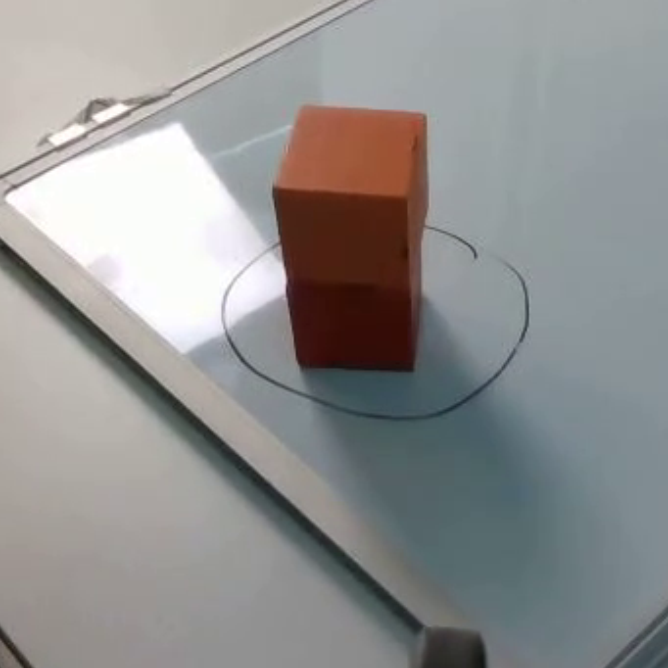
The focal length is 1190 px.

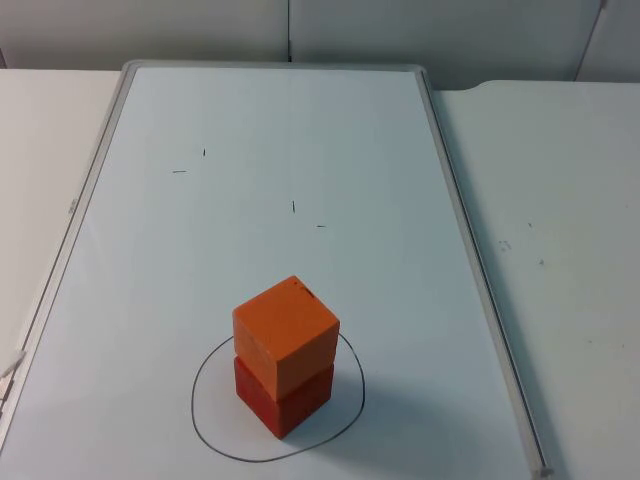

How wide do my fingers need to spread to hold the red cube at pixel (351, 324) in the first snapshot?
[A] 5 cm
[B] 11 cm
[A] 5 cm
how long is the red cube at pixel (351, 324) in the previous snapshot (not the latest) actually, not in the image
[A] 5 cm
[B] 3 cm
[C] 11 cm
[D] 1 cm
[C] 11 cm
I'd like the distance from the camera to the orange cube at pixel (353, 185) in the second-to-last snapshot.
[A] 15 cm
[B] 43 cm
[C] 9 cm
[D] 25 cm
[B] 43 cm
